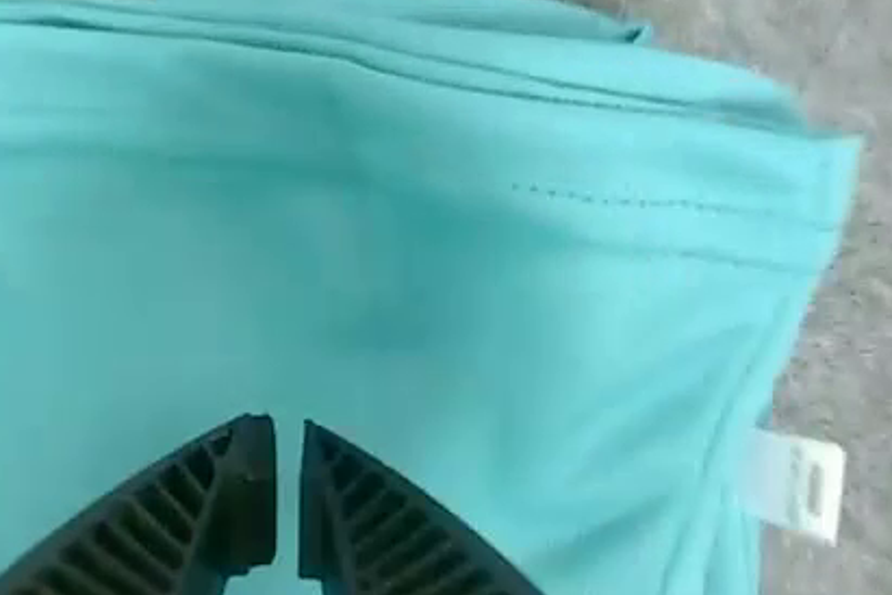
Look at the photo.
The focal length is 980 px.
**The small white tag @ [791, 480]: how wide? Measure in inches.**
around 0.9 in

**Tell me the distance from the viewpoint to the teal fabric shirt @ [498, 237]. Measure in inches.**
around 7.8 in

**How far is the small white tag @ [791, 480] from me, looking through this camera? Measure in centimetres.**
around 22.1 cm

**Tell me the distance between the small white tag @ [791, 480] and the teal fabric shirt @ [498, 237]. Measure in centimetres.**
around 9.1 cm

